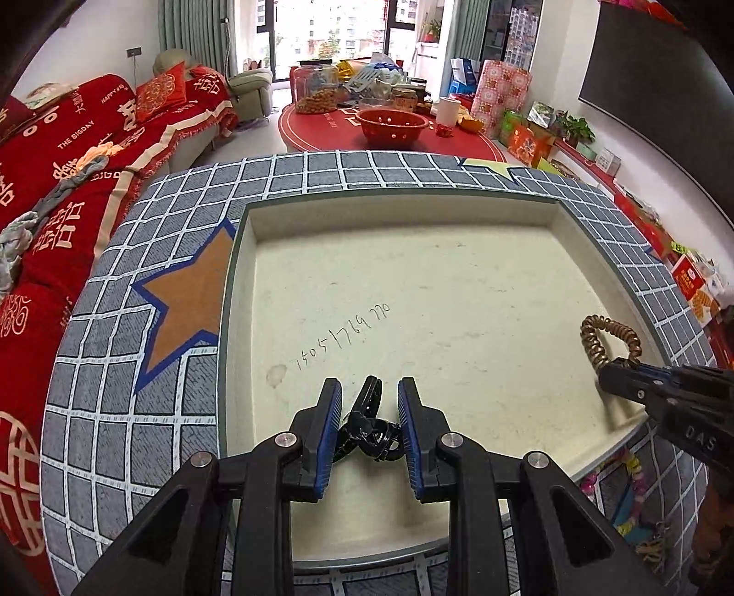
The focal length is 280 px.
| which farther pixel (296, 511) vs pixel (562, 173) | pixel (562, 173) |
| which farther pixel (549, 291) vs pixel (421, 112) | pixel (421, 112) |
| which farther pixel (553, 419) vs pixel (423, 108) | pixel (423, 108) |
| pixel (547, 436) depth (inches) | 5.0 |
